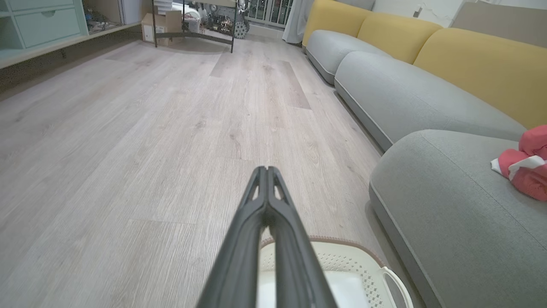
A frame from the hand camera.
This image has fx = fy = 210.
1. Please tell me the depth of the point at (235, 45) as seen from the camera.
245.5 centimetres
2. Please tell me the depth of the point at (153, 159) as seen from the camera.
76.8 centimetres
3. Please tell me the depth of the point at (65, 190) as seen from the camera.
60.1 centimetres
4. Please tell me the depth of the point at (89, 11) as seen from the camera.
146.6 centimetres
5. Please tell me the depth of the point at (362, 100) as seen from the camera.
128.5 centimetres
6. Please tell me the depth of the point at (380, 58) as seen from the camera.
143.6 centimetres
